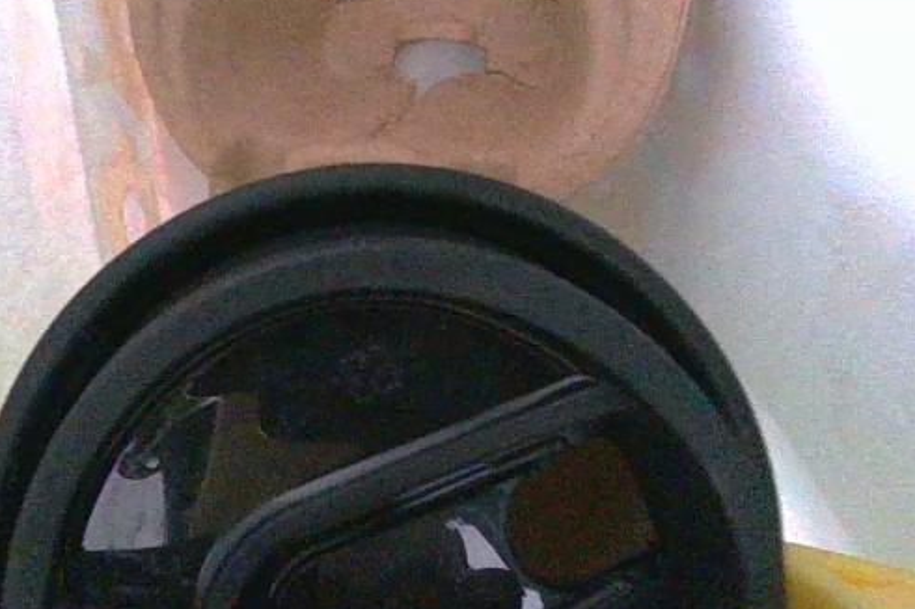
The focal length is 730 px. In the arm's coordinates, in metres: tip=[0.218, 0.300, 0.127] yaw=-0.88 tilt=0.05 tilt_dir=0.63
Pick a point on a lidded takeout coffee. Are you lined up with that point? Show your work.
Lidded takeout coffee: at (388, 468)
Where the gripper would land: (363, 578)
Error right in the picture ≈ 0.003 m
Error up in the picture ≈ 0.024 m
Picture right, in the arm's axes = (cos(yaw), sin(yaw)) = (cos(-0.88), sin(-0.88)) = (0.637, -0.771)
Picture up, in the arm's axes = (-sin(yaw), cos(yaw)) = (0.771, 0.637)
Move = error right × picture right + error up × picture up = 0.003 × (0.637, -0.771) + 0.024 × (0.771, 0.637) = (0.020, 0.013) m
New position = tip + move = (0.218, 0.300) + (0.020, 0.013) = (0.238, 0.313) m
Distance to move = √(0.020² + 0.013²) = 0.024 m
Lined up (within 0.02 m)? 0.024 ≥ 0.02, so no
